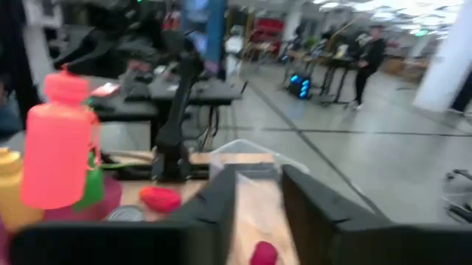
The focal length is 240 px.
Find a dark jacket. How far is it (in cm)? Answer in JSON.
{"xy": [374, 48], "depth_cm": 427.5}
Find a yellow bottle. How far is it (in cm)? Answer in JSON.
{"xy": [18, 216], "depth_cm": 51.5}
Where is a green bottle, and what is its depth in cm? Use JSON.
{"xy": [94, 191], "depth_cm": 56.4}
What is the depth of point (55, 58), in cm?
32.0
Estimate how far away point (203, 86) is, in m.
1.36
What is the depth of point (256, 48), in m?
5.96
